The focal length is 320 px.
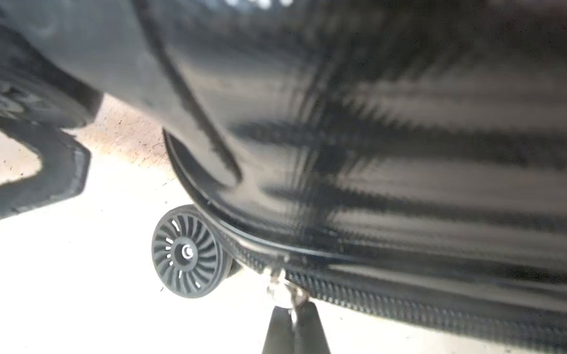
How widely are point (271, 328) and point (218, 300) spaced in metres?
0.151

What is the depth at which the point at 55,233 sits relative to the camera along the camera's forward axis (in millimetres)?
289

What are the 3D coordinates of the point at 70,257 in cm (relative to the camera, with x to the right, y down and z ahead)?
(-17.5, 6.0, 27.4)

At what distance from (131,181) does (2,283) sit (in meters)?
0.126

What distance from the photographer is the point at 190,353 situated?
22.1 centimetres

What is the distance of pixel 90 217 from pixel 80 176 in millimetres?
191

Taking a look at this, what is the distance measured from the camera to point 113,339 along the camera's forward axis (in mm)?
236

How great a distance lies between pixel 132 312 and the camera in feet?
0.791

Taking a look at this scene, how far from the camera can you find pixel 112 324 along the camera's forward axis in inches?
9.49

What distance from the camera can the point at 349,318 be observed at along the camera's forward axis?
0.678 ft

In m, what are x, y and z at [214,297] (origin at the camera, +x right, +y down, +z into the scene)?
(-0.048, 0.077, 0.232)

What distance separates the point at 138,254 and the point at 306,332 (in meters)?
0.211

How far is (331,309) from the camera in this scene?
8.31 inches

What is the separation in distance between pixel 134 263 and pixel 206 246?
71 mm

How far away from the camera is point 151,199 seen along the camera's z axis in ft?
0.917

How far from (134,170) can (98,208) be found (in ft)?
0.138

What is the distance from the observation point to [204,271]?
226 mm

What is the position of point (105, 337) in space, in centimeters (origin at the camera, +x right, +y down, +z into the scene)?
(-12.5, 10.4, 23.8)
